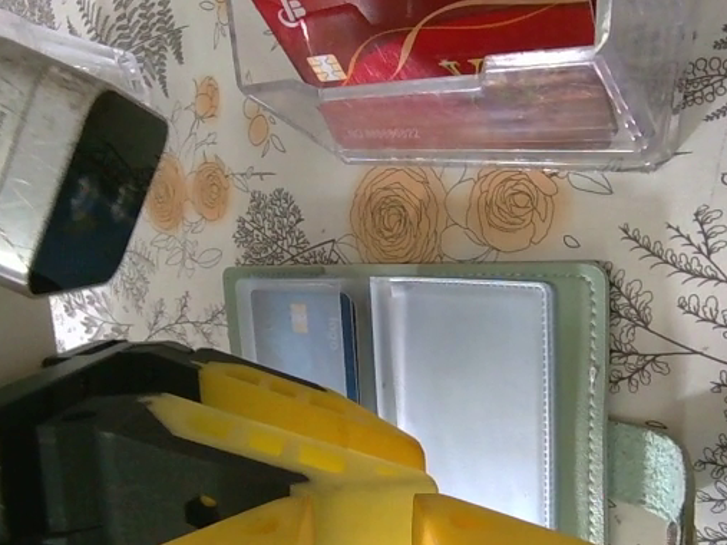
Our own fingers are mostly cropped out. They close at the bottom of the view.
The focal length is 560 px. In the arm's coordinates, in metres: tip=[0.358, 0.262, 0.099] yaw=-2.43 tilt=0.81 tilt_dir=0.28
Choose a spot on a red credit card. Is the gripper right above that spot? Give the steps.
Red credit card: at (350, 23)
Where the gripper would land: (557, 414)
Offset right in the picture ~ -0.041 m
Offset up in the picture ~ 0.100 m
Picture right, in the arm's axes = (cos(yaw), sin(yaw)) = (cos(-2.43), sin(-2.43)) = (-0.757, -0.653)
Picture up, in the arm's axes = (-sin(yaw), cos(yaw)) = (0.653, -0.757)
Move = offset right * picture right + offset up * picture up = -0.041 * (-0.757, -0.653) + 0.100 * (0.653, -0.757) = (0.096, -0.049) m
Target = tip + move = (0.358, 0.262) + (0.096, -0.049) = (0.454, 0.213) m
Length of the move = sqrt(0.096**2 + (-0.049)**2) = 0.108 m
Lined up (within 0.02 m)? 0.108 >= 0.02, so no
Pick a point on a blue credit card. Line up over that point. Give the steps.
Blue credit card: at (303, 327)
Where the gripper would land: (557, 414)
Offset right in the picture ~ -0.097 m
Offset up in the picture ~ 0.015 m
Picture right, in the arm's axes = (cos(yaw), sin(yaw)) = (cos(-2.43), sin(-2.43)) = (-0.757, -0.653)
Picture up, in the arm's axes = (-sin(yaw), cos(yaw)) = (0.653, -0.757)
Move = offset right * picture right + offset up * picture up = -0.097 * (-0.757, -0.653) + 0.015 * (0.653, -0.757) = (0.083, 0.052) m
Target = tip + move = (0.358, 0.262) + (0.083, 0.052) = (0.441, 0.314) m
Length of the move = sqrt(0.083**2 + 0.052**2) = 0.098 m
Lined up before moving (within 0.02 m)? 0.098 >= 0.02, so no
